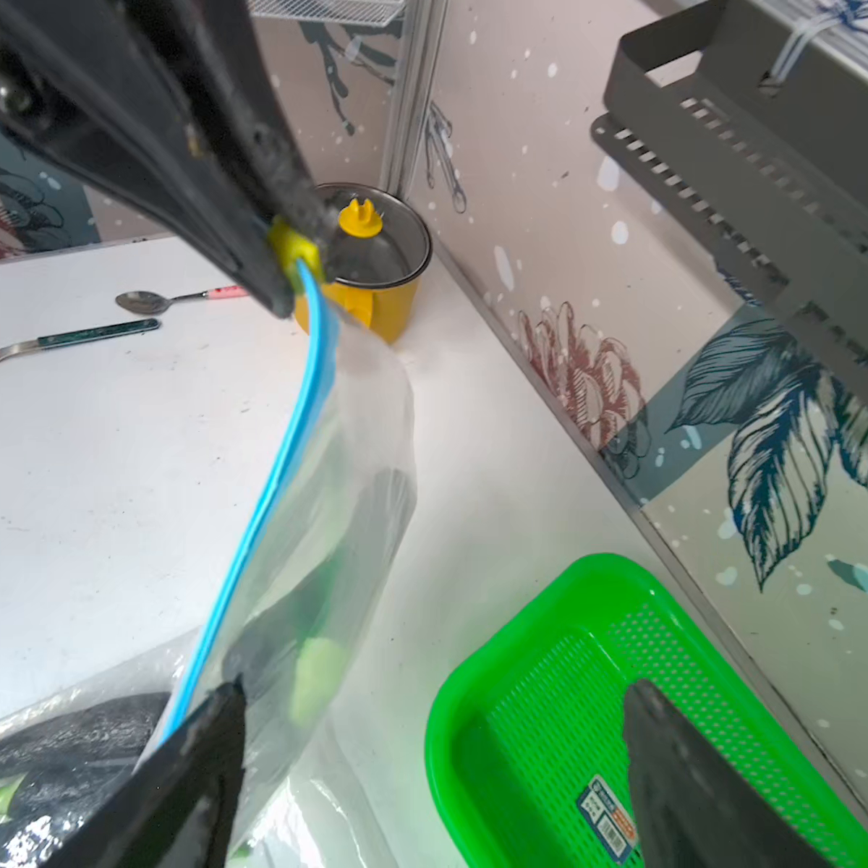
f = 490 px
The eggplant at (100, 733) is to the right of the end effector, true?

nope

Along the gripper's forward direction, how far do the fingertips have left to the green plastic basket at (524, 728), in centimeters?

22.6 cm

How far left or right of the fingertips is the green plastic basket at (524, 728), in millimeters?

right by 79 mm

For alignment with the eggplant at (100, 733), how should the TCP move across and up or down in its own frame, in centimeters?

left by 24.5 cm, then down by 25.2 cm

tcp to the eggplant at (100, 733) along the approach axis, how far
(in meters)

0.157 m

